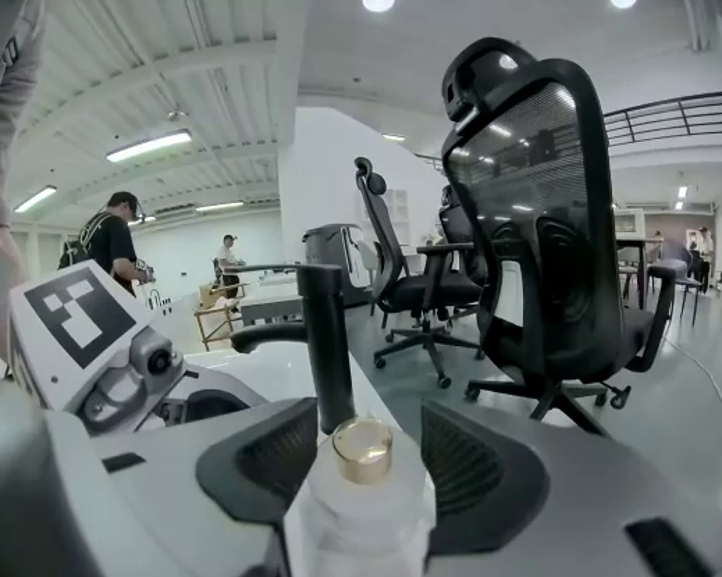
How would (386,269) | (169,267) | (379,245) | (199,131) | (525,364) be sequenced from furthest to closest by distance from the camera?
(169,267) → (199,131) → (379,245) → (386,269) → (525,364)

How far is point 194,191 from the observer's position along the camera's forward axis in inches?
152.32

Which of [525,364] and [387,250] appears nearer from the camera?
[525,364]

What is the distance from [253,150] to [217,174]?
1318 millimetres

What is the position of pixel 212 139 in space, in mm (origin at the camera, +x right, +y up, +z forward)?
(-2115, 2141, 2307)

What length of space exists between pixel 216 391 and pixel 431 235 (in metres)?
4.54

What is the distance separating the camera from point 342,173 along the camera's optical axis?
317.5cm

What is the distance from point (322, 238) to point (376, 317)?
1.14 m

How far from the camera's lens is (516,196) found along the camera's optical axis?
16.15 inches

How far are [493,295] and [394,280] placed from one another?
1.632 ft

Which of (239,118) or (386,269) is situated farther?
(239,118)

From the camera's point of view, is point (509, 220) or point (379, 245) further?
point (379, 245)

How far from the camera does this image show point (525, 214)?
0.42 meters

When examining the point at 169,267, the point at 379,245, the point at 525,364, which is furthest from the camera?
the point at 169,267

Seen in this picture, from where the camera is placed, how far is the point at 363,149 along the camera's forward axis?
3339mm

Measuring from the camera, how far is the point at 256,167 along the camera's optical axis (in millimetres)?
3497

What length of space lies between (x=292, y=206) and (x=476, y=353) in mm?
2832

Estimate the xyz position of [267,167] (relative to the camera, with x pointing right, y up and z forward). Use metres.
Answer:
(-1.780, 2.328, 3.572)

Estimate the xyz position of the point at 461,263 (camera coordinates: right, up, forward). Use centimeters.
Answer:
(78.2, 20.1, 155.2)

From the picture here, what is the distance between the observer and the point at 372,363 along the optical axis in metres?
1.24

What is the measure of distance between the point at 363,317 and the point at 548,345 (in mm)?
1838

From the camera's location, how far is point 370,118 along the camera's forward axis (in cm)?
403.4

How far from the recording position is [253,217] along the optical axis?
4.79m
